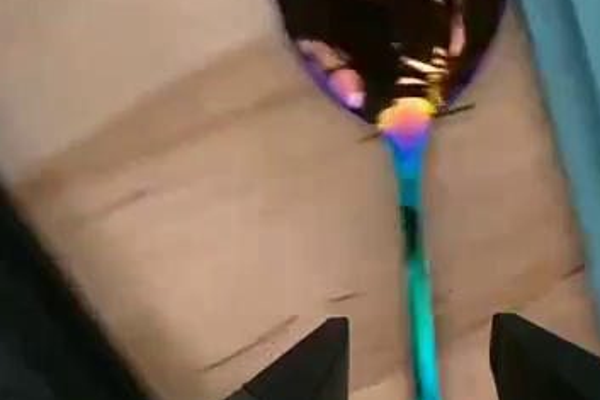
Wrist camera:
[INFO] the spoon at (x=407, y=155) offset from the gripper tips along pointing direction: 26 mm
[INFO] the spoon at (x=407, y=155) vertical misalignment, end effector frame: 32 mm up
